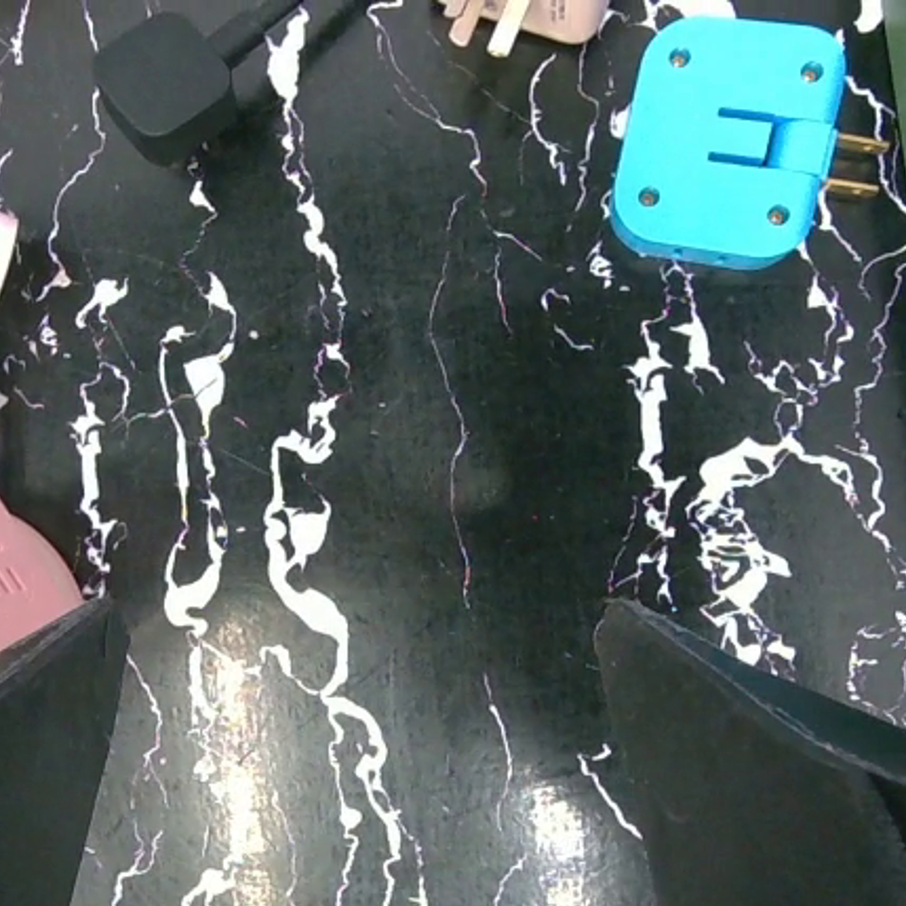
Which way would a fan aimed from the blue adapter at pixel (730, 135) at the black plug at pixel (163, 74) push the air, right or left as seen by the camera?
left

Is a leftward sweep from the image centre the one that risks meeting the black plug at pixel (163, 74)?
yes

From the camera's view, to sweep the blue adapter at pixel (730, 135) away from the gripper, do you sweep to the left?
no

